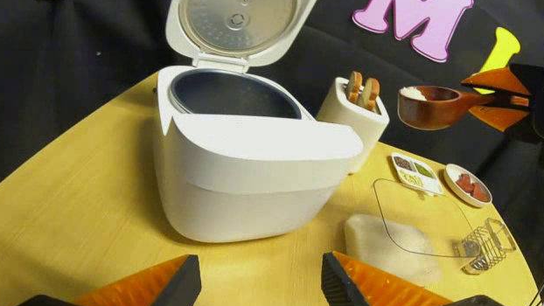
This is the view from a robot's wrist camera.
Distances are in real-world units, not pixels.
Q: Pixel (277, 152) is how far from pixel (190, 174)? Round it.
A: Around 0.09 m
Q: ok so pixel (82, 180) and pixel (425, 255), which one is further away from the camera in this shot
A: Pixel (425, 255)
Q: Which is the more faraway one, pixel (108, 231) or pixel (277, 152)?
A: Pixel (108, 231)
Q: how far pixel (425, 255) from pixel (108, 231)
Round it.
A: Around 0.51 m
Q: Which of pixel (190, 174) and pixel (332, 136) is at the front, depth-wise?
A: Pixel (190, 174)
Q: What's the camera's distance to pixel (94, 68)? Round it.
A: Around 0.73 m
